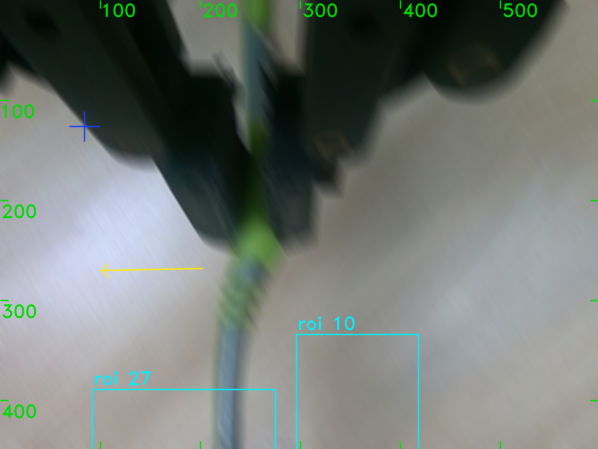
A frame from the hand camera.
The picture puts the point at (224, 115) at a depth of 8 cm.
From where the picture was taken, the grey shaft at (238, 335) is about 9 cm away.
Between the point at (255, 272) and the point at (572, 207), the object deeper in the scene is the point at (572, 207).
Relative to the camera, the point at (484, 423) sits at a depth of 16 cm.
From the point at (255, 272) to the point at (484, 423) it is 13 cm.
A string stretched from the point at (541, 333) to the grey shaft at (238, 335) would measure 13 cm.
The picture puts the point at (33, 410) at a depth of 17 cm.
